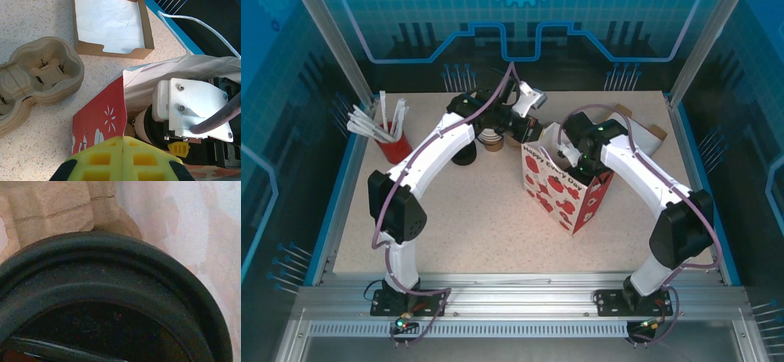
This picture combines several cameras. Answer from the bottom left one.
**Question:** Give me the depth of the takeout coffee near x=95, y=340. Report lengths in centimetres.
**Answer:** Close to 7.8 centimetres.

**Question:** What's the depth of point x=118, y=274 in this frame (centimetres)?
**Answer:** Depth: 7.9 centimetres.

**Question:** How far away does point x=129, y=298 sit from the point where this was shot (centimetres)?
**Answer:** About 7.3 centimetres from the camera.

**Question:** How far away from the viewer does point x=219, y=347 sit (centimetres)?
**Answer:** It's roughly 9.5 centimetres from the lens.

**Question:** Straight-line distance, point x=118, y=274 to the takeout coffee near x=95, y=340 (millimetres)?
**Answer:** It's about 18 millimetres.

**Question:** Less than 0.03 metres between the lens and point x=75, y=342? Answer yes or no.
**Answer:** no

